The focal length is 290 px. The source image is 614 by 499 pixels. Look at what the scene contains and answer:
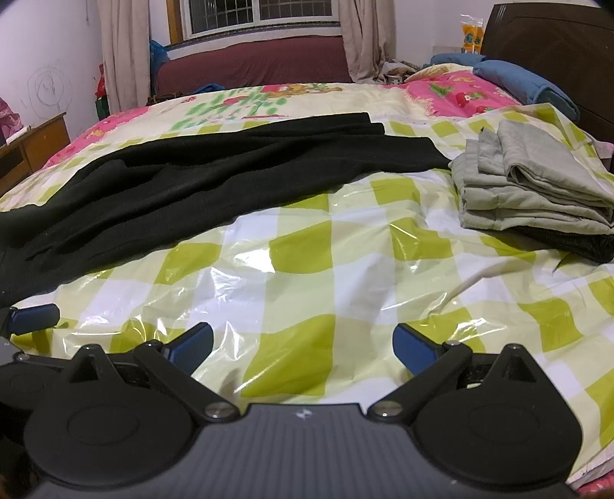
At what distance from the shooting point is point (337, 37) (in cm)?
161.0

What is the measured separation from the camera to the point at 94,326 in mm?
169

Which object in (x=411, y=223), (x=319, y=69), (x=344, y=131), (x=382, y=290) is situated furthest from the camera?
(x=319, y=69)

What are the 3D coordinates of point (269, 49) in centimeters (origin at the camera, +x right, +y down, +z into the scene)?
(-24.8, -153.5, 167.8)

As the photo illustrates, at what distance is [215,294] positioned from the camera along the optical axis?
0.670 feet

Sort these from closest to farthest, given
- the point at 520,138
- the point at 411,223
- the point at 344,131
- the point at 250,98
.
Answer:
the point at 411,223 → the point at 520,138 → the point at 344,131 → the point at 250,98

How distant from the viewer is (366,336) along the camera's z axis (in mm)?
176

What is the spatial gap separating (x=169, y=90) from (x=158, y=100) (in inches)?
5.99

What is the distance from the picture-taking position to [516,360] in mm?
68

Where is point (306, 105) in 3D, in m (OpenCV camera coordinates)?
(0.008, -0.424, 0.713)

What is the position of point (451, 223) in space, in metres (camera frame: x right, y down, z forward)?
(0.158, -0.038, 0.275)

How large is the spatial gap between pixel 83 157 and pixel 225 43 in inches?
74.14

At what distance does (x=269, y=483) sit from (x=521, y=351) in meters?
0.084

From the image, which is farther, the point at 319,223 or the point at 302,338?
the point at 319,223

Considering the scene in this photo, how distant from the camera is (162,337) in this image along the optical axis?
171 mm

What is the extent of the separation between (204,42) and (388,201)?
2.371 m

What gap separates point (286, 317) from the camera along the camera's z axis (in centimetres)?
18.7

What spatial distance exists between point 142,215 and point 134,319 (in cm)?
16.7

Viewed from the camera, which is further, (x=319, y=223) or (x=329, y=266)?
(x=319, y=223)

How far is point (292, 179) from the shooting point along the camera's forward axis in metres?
0.331

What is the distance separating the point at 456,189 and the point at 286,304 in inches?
11.03

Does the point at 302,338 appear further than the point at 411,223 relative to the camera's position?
No

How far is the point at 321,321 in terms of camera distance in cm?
17.3
